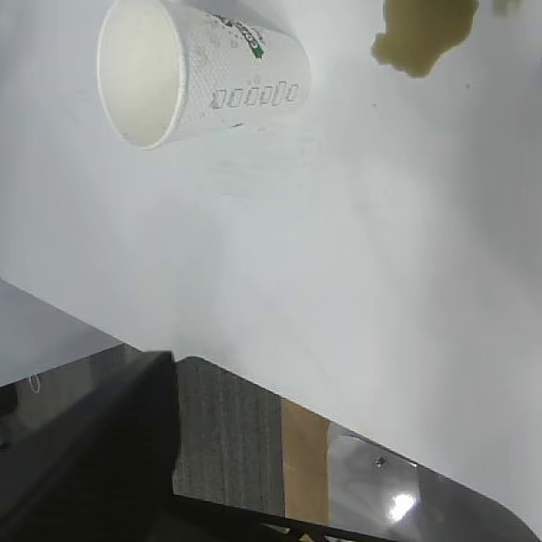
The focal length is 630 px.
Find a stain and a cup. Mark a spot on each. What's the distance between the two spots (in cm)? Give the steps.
Stain: at (430, 5), depth ≈ 36.6 cm
Cup: at (183, 72), depth ≈ 33.3 cm
Offset across the image ≈ 14.1 cm
Depth offset = 36.6 - 33.3 = 3.3 cm
Distance = √(offset across the image² + depth offset²) = √(14.1² + 3.3²) = 14.5 cm
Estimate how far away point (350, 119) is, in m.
0.418
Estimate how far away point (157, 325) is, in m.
0.601
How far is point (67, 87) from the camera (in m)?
0.627
